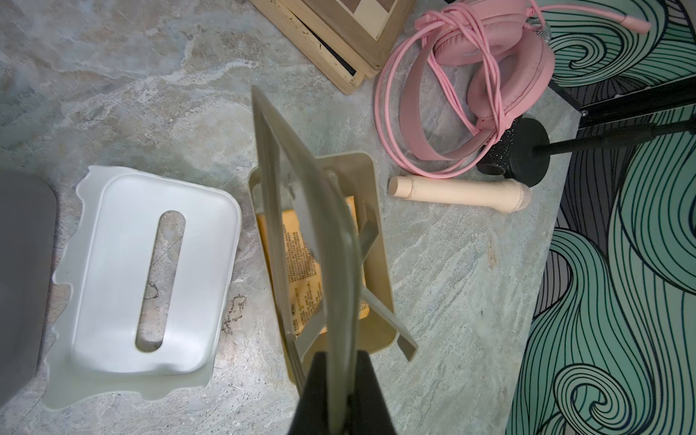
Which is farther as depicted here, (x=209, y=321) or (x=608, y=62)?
(x=608, y=62)

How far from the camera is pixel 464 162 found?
0.384 m

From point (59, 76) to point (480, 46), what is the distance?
40.6cm

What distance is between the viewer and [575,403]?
449mm

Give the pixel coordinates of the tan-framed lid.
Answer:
(297,188)

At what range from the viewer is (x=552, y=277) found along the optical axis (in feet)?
1.722

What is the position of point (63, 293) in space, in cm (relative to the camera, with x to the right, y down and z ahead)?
(-25.8, 6.4, 21.5)

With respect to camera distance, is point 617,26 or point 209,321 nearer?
point 209,321

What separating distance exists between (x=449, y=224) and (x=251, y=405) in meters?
0.347

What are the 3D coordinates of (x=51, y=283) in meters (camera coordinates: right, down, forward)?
(-0.265, 0.055, 0.212)

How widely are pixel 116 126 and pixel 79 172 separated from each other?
0.050 metres

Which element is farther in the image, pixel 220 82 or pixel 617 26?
pixel 617 26

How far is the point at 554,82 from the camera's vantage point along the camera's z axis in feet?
1.602

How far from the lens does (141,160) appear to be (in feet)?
0.769

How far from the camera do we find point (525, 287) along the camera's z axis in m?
0.465

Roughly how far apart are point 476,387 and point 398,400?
0.528ft

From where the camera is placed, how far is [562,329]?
0.491 metres

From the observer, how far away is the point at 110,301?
22.6 centimetres
